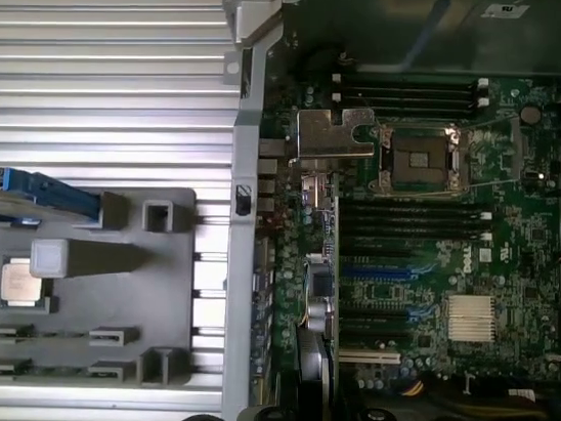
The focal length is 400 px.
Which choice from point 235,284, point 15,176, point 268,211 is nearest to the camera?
point 235,284

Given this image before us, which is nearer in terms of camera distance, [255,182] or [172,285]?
[255,182]

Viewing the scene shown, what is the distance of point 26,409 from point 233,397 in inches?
12.29

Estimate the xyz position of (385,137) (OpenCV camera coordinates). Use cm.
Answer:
(10.8, -7.4, 41.6)

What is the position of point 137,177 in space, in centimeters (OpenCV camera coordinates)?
(-15.7, -3.6, 44.5)

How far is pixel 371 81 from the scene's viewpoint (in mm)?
422

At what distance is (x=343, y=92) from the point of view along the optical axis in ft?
1.364

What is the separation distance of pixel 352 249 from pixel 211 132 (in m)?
0.198

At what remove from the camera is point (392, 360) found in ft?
1.246

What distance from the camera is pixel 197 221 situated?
43.6 cm

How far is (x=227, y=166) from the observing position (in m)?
0.442

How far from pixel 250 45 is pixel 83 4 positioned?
0.984 ft

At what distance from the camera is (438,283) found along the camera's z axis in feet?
1.307

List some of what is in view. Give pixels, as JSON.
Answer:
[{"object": "gpu", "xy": [327, 287]}]

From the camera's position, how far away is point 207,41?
46.0 cm

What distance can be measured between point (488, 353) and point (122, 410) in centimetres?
38.1

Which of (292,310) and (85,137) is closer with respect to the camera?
(292,310)

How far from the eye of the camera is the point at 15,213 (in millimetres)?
385
